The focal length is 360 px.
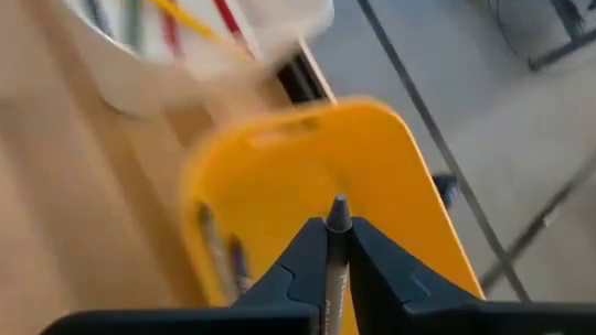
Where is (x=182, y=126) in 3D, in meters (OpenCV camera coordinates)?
(-0.078, -0.028, 0.243)

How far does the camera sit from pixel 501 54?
2296 millimetres

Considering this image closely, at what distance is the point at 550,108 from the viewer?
2.367m

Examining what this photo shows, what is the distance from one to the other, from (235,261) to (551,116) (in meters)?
2.767

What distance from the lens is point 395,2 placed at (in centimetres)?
192.3

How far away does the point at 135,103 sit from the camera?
0.702 feet

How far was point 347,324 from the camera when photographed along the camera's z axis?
25.7cm

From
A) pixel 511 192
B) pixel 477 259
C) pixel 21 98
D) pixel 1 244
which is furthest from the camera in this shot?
pixel 511 192

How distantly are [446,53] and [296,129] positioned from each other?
2.066 m

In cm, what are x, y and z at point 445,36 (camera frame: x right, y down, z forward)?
(85.5, -75.7, 205.7)

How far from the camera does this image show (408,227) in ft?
0.814

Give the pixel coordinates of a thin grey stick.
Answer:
(331, 277)

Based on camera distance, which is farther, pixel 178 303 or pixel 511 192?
pixel 511 192

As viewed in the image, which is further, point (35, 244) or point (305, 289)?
point (35, 244)

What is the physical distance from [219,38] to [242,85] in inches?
1.47

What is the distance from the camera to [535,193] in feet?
6.499

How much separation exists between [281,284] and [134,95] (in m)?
0.174

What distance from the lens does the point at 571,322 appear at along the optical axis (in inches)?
1.33
